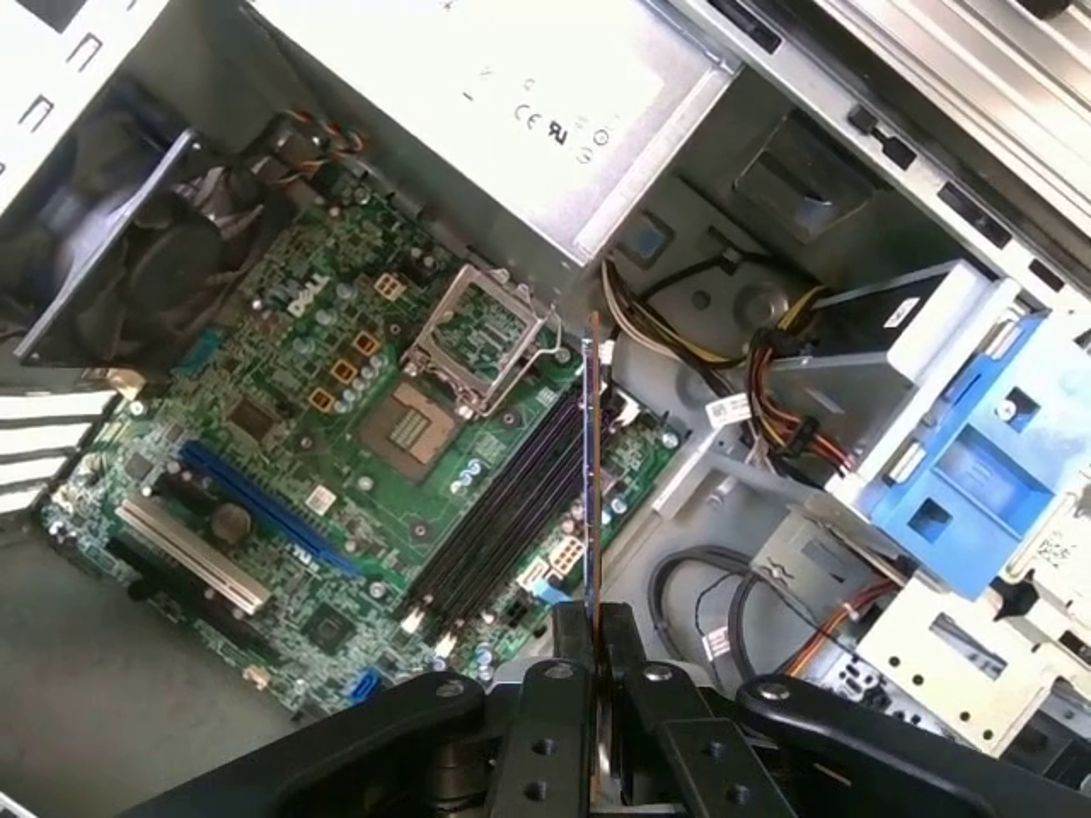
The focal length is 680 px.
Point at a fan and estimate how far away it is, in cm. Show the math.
Position in the image: (130, 239)
Edges: (36, 364), (200, 146)
Size in the image = sqrt((200 - 36)^2 + (364 - 146)^2) = 273 px
Actual size ≈ 8.7 cm
Distance from the camera = focal length * actual size / size in the image = 680 * 8.7 / 273 = 21.7 cm
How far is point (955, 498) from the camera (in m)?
0.204
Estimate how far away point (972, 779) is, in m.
0.085
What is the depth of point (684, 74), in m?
0.208
